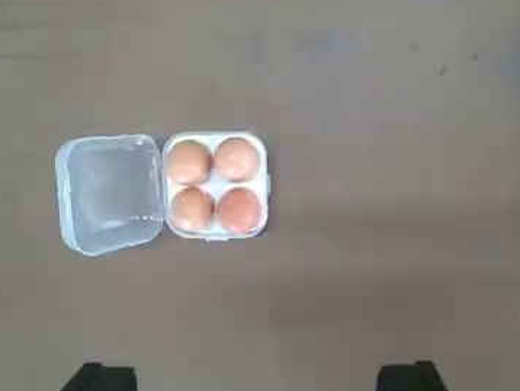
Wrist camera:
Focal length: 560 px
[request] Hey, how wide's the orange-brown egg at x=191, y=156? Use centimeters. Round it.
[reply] roughly 4 centimetres
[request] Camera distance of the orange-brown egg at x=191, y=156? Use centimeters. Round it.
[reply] roughly 52 centimetres
